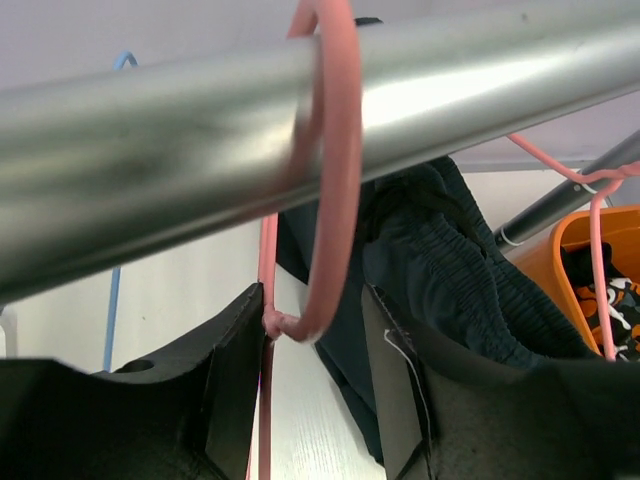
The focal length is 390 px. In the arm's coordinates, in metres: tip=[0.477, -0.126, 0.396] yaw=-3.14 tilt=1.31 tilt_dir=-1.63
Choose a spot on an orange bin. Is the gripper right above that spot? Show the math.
Orange bin: at (541, 262)
Spot straight below the gripper: (249, 385)
Offset right in the picture ≈ 0.333 m
Offset up in the picture ≈ 0.138 m
Picture right, in the arm's axes = (cos(yaw), sin(yaw)) = (cos(-3.14), sin(-3.14)) = (-1.000, -0.002)
Picture up, in the arm's axes = (-sin(yaw), cos(yaw)) = (0.002, -1.000)
Move = offset right · picture right + offset up · picture up = 0.333 · (-1.000, -0.002) + 0.138 · (0.002, -1.000) = (-0.333, -0.139) m
Goal = tip + move = (0.477, -0.126) + (-0.333, -0.139) = (0.144, -0.265) m
Length of the move = √((-0.333)² + (-0.139)²) = 0.361 m
Lined up (within 0.02 m)? 0.361 ≥ 0.02, so no
